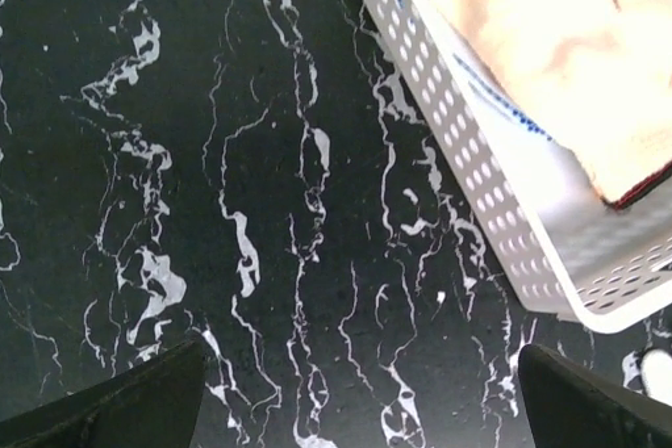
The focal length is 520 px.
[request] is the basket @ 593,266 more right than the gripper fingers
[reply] Yep
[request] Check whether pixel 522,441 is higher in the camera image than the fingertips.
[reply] Nope.
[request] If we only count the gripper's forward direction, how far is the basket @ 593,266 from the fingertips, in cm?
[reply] 15.0 cm more.
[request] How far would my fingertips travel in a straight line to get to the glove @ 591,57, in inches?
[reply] Roughly 10.2 in.
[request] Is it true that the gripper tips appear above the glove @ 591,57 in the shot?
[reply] Nope.
